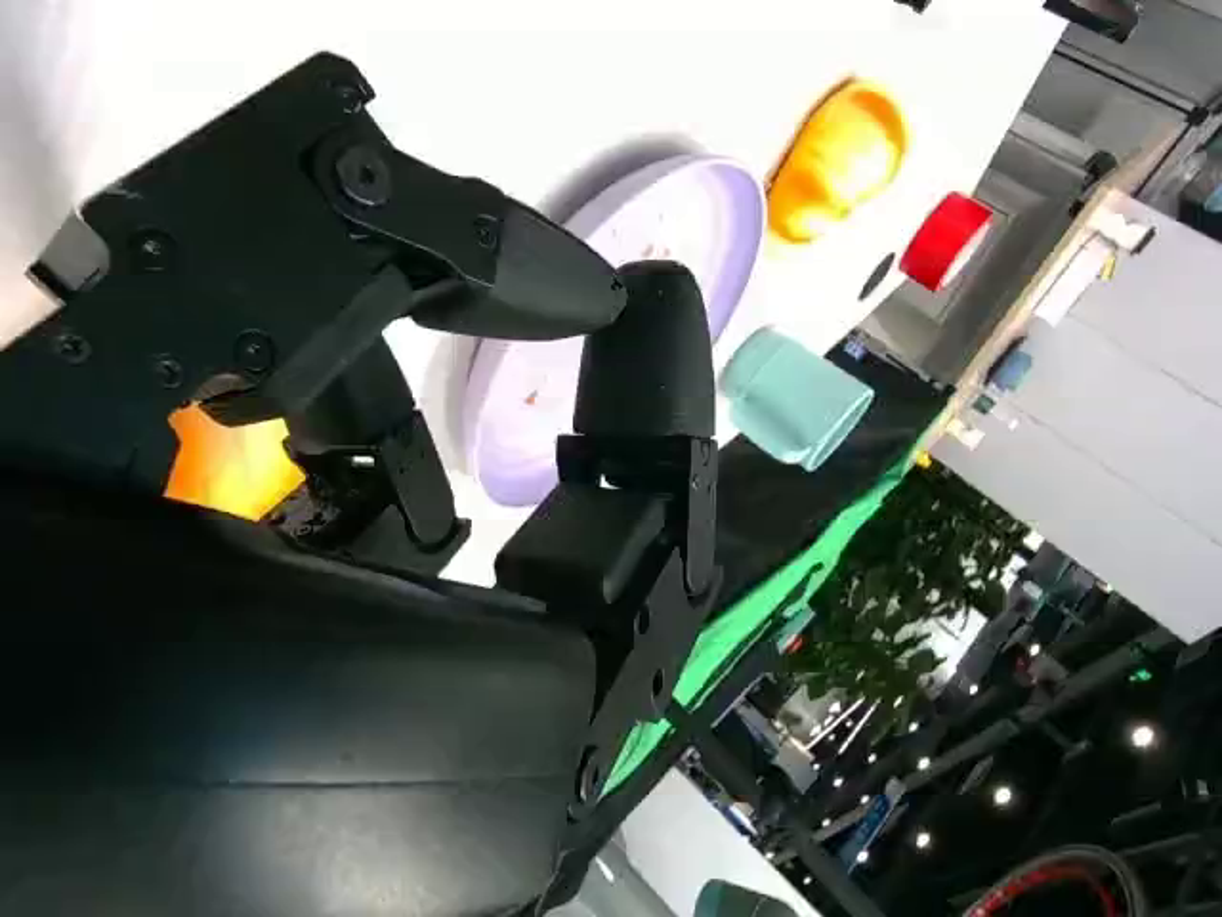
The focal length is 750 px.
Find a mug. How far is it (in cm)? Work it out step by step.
Location: (795, 396)
Edges: (756, 444), (818, 355)
Span in pixels = √((818 - 756)² + (444 - 355)²) = 108 px
Physical span ≈ 8.3 cm
Depth = focal length · physical span / span in pixels = 750 · 8.3 / 108 = 57.6 cm
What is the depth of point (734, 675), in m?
1.409
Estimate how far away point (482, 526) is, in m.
0.423
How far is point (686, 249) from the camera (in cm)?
37.9
